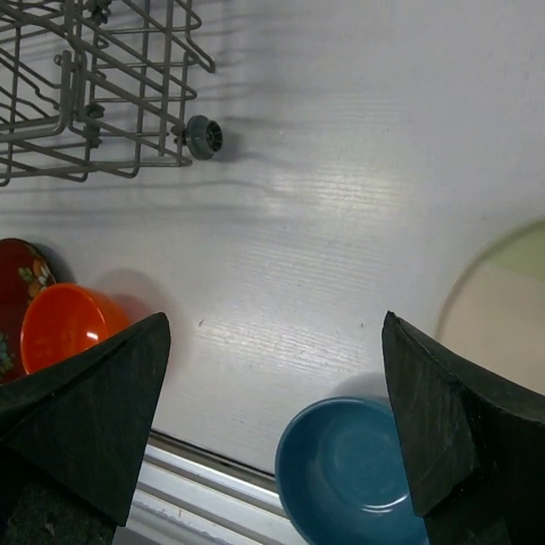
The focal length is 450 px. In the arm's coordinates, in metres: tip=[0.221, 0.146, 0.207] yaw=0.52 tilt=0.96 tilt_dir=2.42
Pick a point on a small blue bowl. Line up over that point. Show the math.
Small blue bowl: pixel (340, 464)
Going straight down, the gripper lands at: (397, 299)
Offset right in the picture ≈ -0.043 m
Offset up in the picture ≈ -0.129 m
Picture right, in the arm's axes = (cos(yaw), sin(yaw)) = (cos(0.52), sin(0.52)) = (0.868, 0.497)
Picture up, in the arm's axes = (-sin(yaw), cos(yaw)) = (-0.497, 0.868)
Move = offset right · picture right + offset up · picture up = -0.043 · (0.868, 0.497) + (-0.129) · (-0.497, 0.868) = (0.027, -0.133) m
Goal = tip + move = (0.221, 0.146) + (0.027, -0.133) = (0.248, 0.013) m
Length of the move = √(0.027² + (-0.133)²) = 0.136 m
Lined up already (within 0.02 m)? 0.136 ≥ 0.02, so no
